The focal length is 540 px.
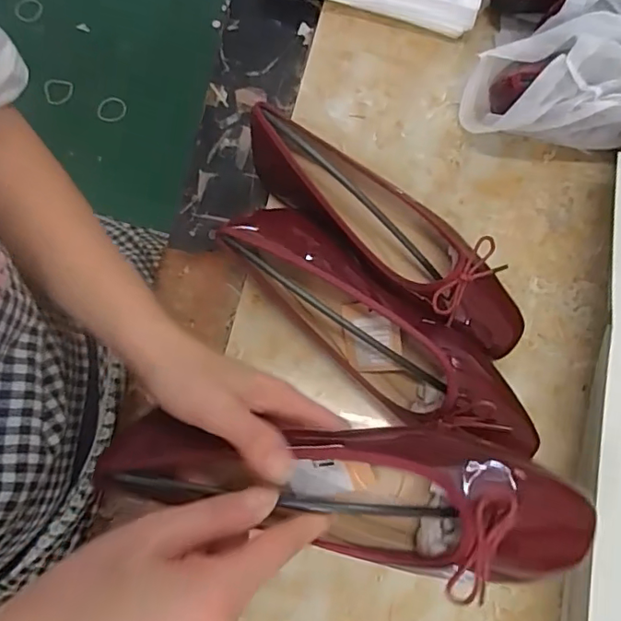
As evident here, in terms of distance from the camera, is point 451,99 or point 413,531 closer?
point 413,531

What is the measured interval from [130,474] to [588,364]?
0.34m

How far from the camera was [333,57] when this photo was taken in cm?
49.4

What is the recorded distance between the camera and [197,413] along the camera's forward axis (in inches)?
11.26

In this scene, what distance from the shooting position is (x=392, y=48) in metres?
0.49

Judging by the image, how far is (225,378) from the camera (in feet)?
0.99

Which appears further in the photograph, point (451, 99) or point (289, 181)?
point (451, 99)

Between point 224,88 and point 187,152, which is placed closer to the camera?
point 224,88

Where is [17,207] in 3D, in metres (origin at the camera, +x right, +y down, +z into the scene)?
(-0.174, -0.061, 0.319)

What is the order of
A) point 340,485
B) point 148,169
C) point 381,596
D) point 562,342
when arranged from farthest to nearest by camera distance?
point 148,169
point 562,342
point 381,596
point 340,485

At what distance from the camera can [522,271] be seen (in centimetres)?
44.4

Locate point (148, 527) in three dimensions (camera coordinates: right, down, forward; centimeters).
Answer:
(-7.1, 9.5, 23.5)

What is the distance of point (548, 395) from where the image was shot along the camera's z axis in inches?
16.53

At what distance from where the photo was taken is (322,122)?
478 mm

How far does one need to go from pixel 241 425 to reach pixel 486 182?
31.2cm

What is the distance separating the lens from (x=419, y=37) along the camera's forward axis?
1.631 ft

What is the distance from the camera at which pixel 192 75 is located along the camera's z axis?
4.913ft

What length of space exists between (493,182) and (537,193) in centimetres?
3.8

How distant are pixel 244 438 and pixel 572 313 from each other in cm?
29.9

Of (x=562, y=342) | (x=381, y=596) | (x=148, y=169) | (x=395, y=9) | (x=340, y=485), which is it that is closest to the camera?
(x=340, y=485)

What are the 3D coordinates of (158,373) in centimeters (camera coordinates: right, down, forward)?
(-8.5, 3.5, 29.9)

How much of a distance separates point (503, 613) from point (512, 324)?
8.15 inches

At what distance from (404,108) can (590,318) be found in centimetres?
23.9
